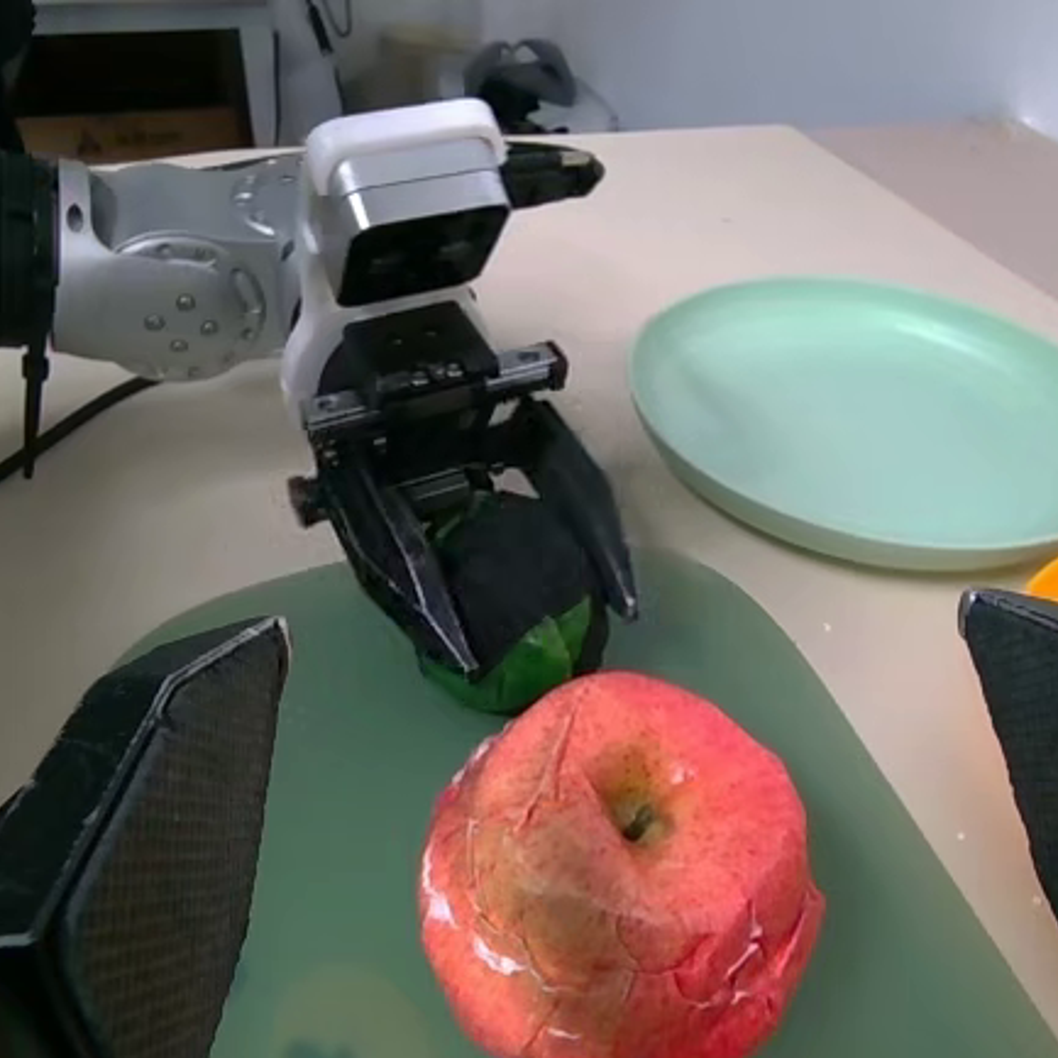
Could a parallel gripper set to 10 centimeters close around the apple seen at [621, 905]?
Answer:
yes
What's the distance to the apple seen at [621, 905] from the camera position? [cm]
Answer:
16.4 centimeters
